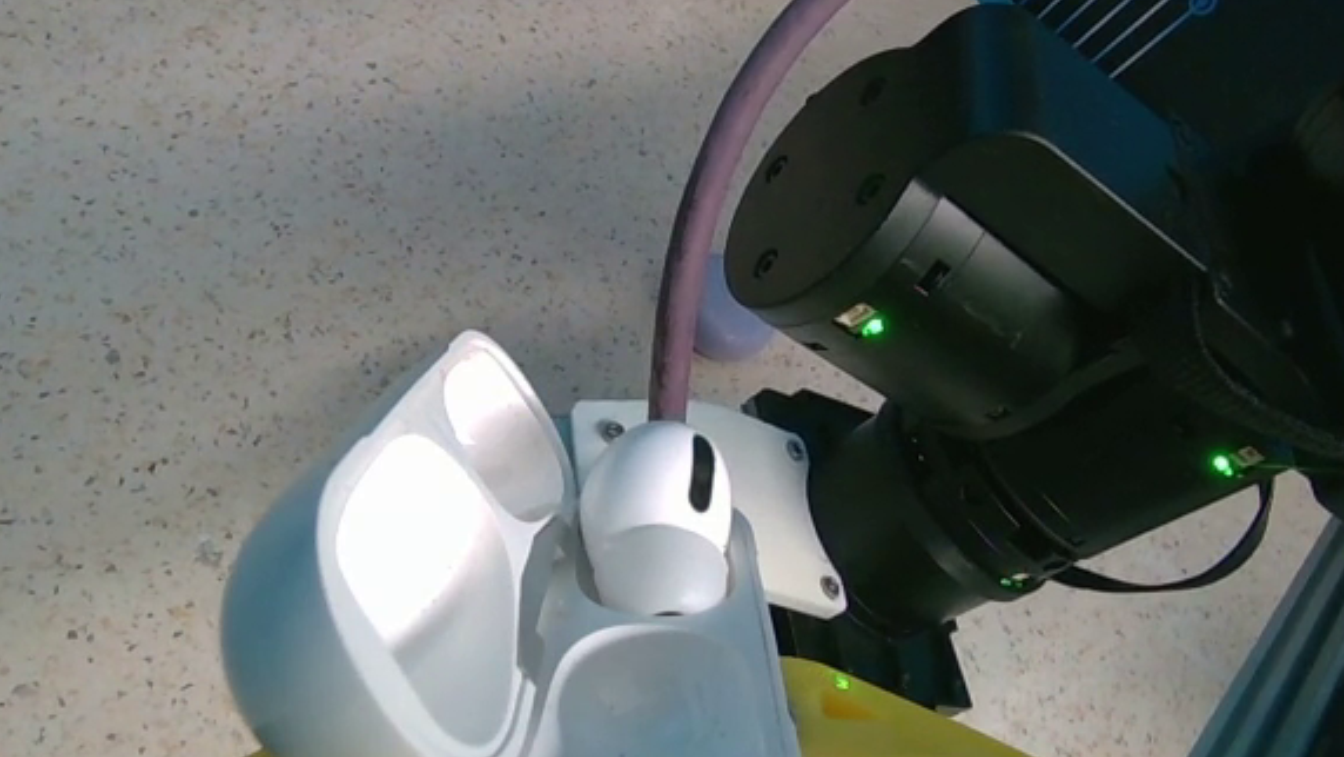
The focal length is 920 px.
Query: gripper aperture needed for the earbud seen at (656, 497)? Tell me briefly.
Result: Something like 1.4 cm.
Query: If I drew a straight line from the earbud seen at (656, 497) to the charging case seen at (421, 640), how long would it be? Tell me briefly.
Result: About 2.9 cm apart.
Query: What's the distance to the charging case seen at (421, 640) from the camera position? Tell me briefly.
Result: Looks like 6.0 cm.
